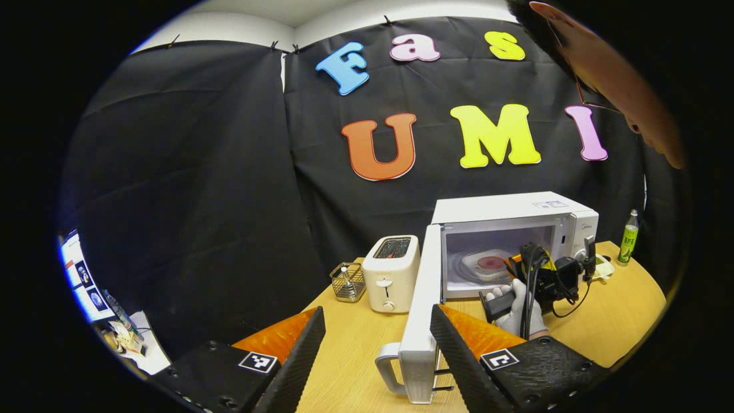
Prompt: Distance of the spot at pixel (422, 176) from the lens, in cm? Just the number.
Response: 79.9

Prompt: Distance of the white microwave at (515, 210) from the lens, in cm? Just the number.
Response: 40.0

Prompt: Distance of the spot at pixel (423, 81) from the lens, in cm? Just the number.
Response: 74.0

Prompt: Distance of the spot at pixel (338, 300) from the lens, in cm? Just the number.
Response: 55.7

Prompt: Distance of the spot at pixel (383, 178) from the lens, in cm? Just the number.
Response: 83.8

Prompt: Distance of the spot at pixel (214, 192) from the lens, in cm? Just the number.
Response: 60.4

